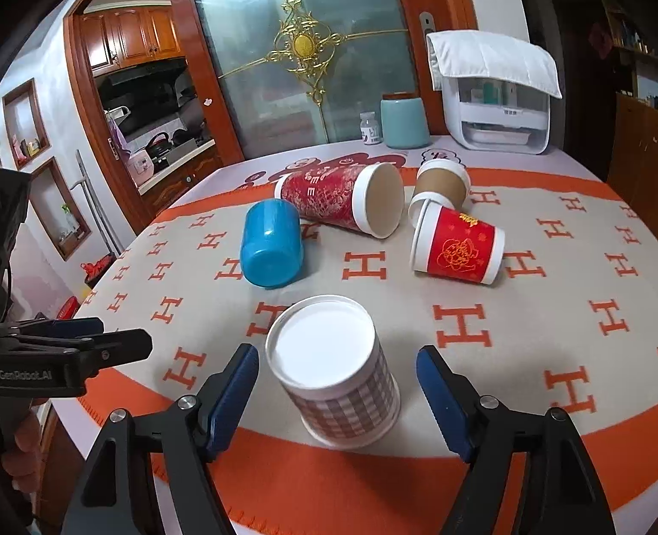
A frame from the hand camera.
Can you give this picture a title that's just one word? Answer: Cups
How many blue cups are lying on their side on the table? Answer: There is one.
How far is the plaid cup near (340, 375) from me, looking through this camera? Roughly is fine. Answer: 10 cm
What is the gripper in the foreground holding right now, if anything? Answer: Nothing, its jaws are open.
